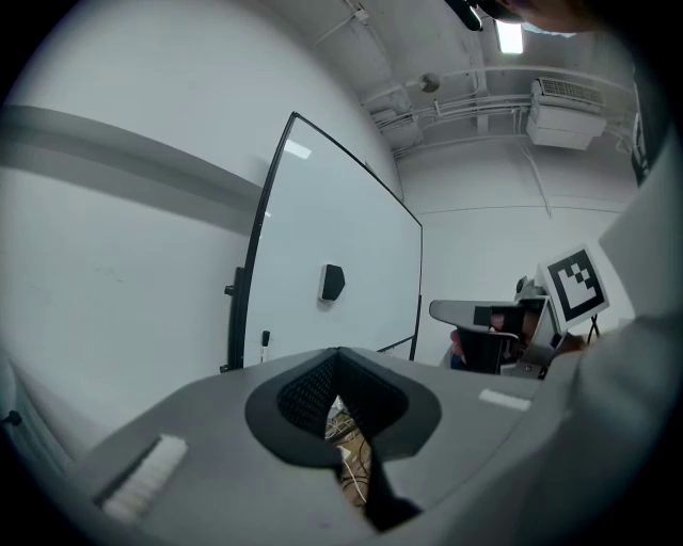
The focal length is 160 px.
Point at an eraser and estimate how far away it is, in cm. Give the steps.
Position in the image: (332, 283)
Opposite edges: (331, 265), (331, 301)
Span in pixels = 301 - 265 = 36 px
Physical span ≈ 11.6 cm
Depth = focal length * physical span / span in pixels = 160 * 11.6 / 36 = 51.6 cm
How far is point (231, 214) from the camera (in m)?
0.58
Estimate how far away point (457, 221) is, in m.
1.62
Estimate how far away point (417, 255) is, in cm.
115.6
